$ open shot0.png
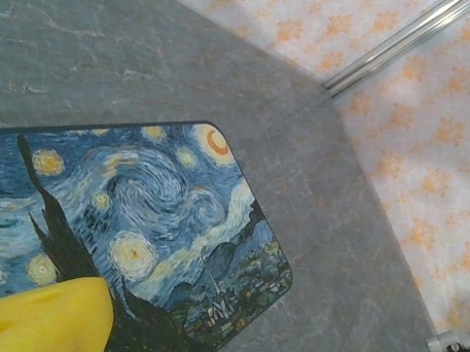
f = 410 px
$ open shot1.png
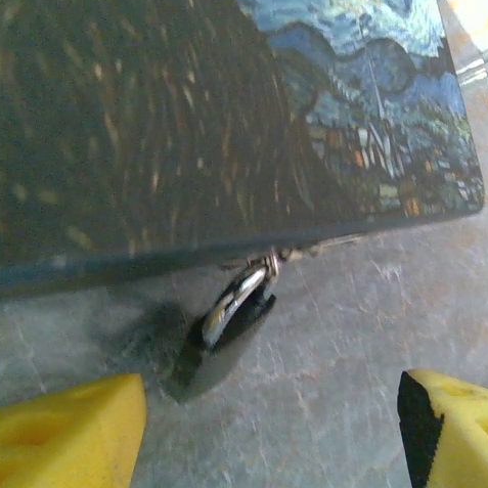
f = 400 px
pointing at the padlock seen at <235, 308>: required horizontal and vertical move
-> 0.8 centimeters left and 1.5 centimeters up
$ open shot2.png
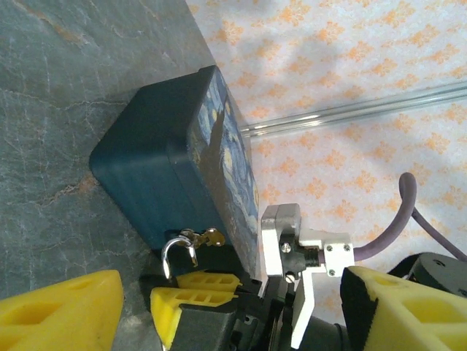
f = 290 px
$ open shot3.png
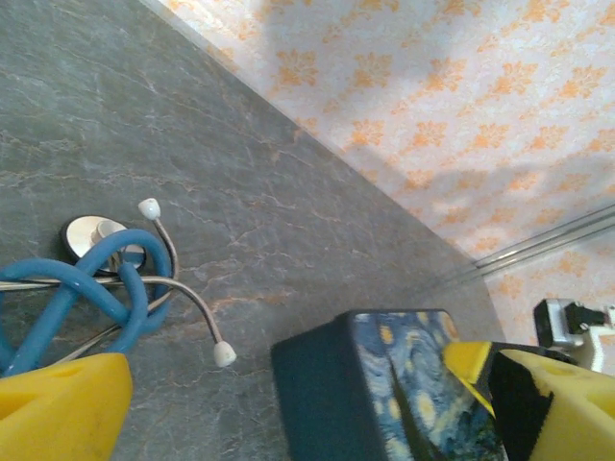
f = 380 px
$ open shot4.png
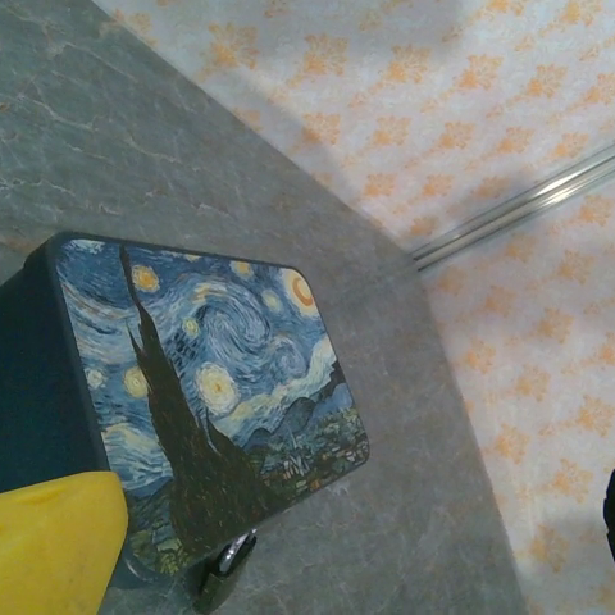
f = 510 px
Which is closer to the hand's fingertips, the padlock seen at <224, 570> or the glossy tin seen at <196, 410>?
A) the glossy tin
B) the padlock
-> A
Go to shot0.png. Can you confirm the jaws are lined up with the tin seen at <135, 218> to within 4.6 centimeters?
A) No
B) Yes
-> A
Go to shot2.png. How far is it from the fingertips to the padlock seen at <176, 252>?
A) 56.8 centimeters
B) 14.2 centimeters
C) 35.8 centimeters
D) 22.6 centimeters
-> B
